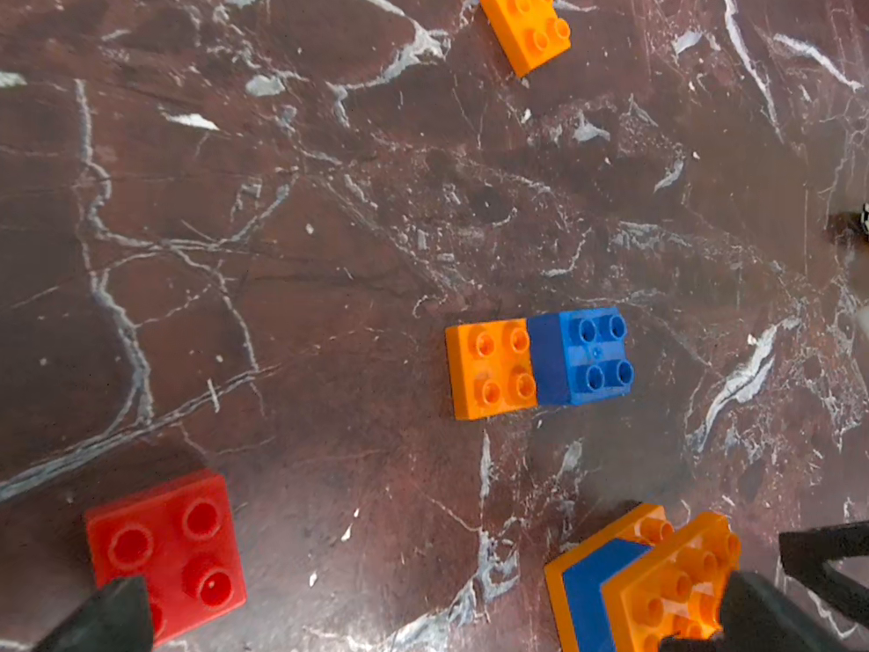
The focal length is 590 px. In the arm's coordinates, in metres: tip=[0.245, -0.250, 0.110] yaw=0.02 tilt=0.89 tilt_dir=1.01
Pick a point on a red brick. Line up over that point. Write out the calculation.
Red brick: pixel (165, 563)
Going straight down, the gripper lands at: (246, 521)
Error right in the picture: about -0.025 m
Error up in the picture: about -0.005 m
Picture right, in the arm's axes = (cos(yaw), sin(yaw)) = (cos(0.02), sin(0.02)) = (1.000, 0.020)
Picture up, in the arm's axes = (-sin(yaw), cos(yaw)) = (-0.020, 1.000)
Move = error right * picture right + error up * picture up = -0.025 * (1.000, 0.020) + (-0.005) * (-0.020, 1.000) = (-0.025, -0.005) m
Goal = tip + move = (0.245, -0.250) + (-0.025, -0.005) = (0.220, -0.255) m
Distance to move = sqrt((-0.025)^2 + (-0.005)^2) = 0.025 m
Already lined up (within 0.02 m)? 0.025 >= 0.02, so no
